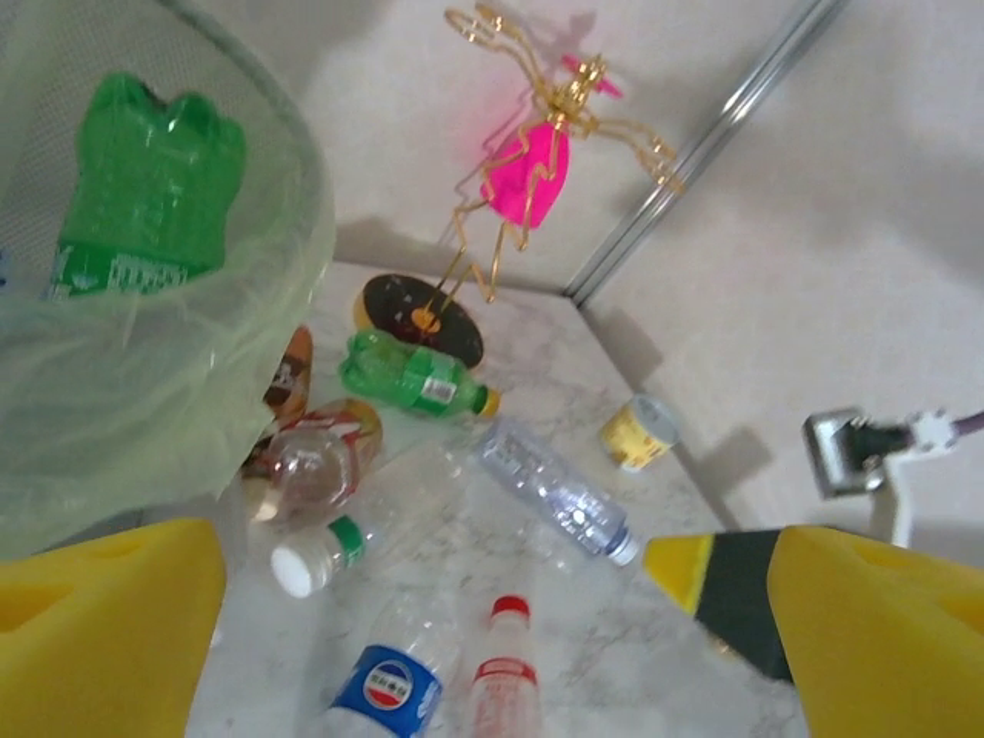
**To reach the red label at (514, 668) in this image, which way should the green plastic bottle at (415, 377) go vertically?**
down

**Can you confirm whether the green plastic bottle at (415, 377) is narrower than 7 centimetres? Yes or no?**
Yes.

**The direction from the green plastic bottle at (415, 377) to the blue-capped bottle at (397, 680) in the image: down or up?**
down

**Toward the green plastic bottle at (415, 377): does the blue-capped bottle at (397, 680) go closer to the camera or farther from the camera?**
farther

